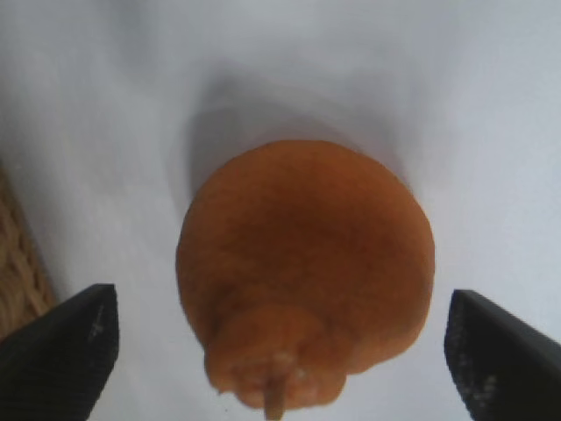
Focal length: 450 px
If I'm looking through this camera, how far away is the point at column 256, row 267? 121 mm
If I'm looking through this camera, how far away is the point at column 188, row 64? 150 mm
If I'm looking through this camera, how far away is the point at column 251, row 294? 117 mm
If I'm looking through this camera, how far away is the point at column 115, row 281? 197 mm
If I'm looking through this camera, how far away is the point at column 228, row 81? 150 mm
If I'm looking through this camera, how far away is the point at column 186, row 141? 161 mm
